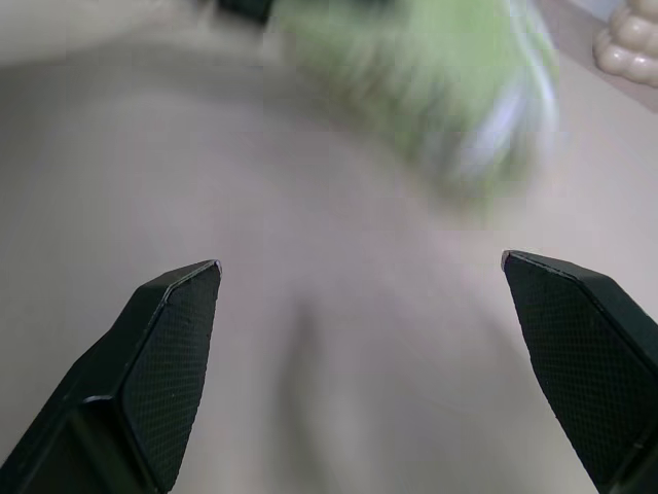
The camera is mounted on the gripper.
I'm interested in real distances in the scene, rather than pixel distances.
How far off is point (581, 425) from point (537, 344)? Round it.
0.02 m
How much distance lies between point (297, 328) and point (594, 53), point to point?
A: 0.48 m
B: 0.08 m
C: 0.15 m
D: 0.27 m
A
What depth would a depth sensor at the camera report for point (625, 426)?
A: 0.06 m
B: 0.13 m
A
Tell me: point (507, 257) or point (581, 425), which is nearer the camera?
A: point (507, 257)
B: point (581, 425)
B
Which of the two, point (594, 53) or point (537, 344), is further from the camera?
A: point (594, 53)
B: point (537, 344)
A
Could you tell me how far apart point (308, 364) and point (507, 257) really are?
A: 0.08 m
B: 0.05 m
A
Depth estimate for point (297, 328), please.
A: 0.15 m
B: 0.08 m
A
